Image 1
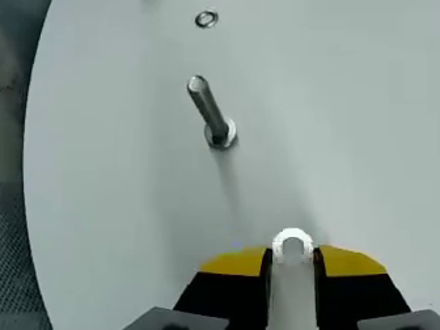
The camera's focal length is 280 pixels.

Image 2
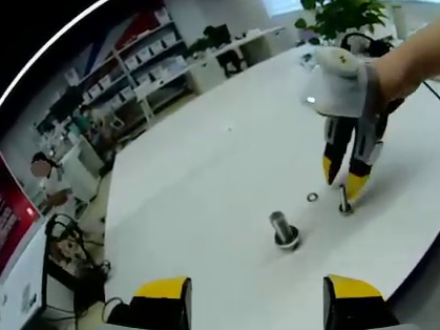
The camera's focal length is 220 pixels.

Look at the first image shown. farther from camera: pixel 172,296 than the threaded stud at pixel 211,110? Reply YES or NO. YES
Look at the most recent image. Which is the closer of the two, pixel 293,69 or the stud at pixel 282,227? It's the stud at pixel 282,227.
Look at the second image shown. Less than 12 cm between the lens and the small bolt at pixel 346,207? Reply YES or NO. NO
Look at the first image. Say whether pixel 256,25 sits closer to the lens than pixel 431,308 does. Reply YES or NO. NO
